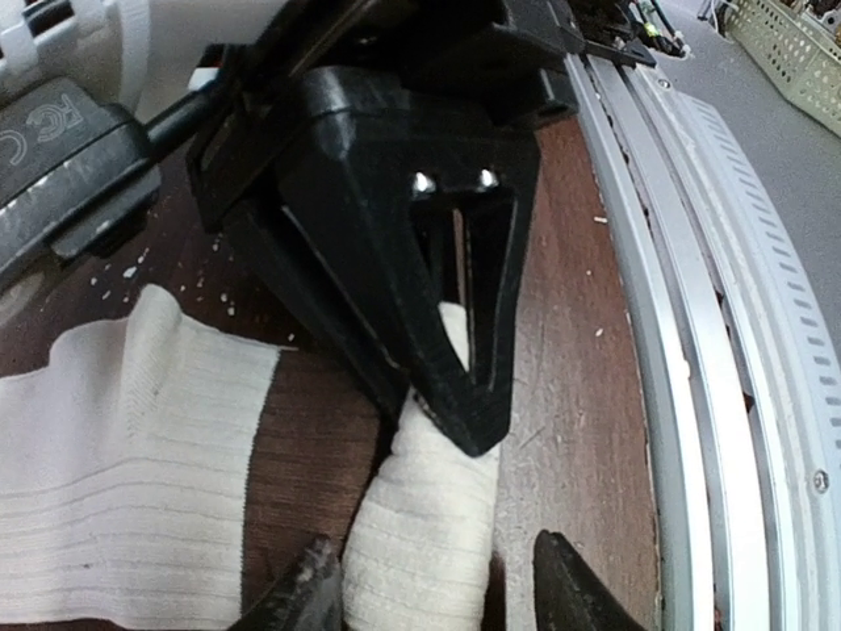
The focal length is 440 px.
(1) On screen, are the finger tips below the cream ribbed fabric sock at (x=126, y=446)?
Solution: Yes.
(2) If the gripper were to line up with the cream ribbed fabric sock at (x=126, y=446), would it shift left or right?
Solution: Confirmed: left.
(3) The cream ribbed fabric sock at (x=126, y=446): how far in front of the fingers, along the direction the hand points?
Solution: About 1.4 centimeters along the axis.
